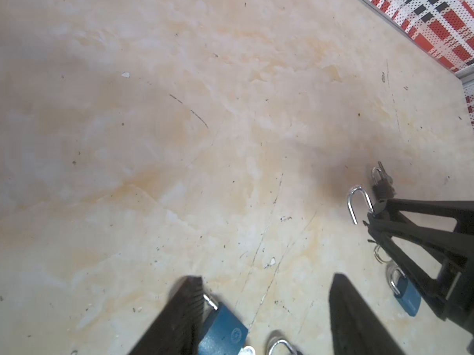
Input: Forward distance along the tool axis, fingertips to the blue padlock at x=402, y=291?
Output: 17.0 centimetres.
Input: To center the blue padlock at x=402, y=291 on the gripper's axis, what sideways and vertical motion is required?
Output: Right 18.7 centimetres / down 24.1 centimetres.
